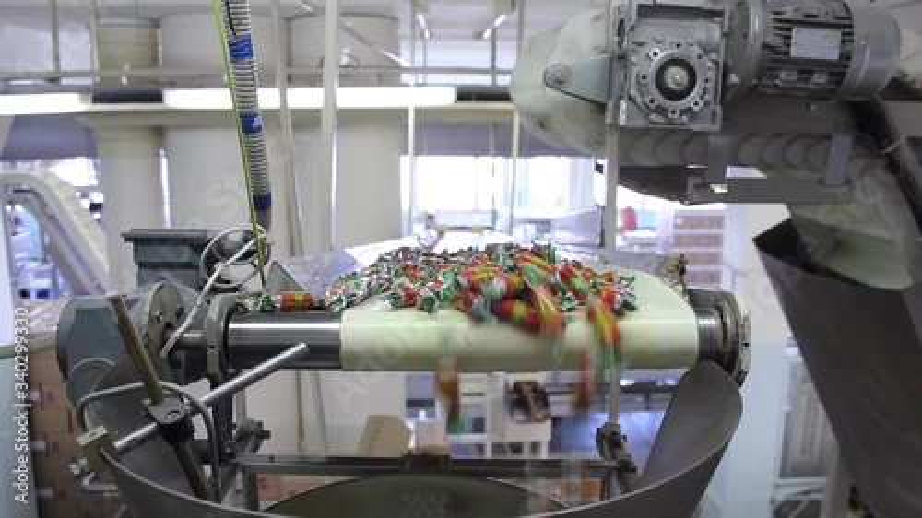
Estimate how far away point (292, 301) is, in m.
0.586
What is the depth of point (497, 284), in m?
0.550
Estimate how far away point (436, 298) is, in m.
0.563
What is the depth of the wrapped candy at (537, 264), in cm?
57.6
